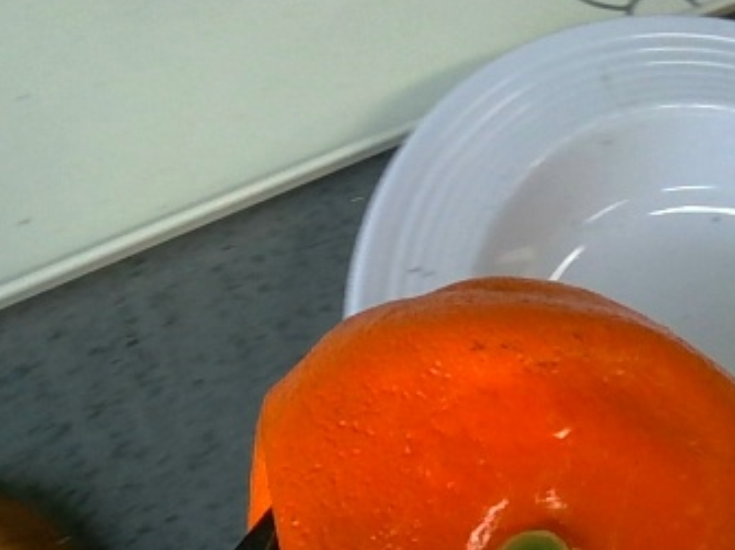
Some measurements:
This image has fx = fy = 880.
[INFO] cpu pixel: not in frame
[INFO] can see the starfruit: no
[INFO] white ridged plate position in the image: (x=488, y=152)
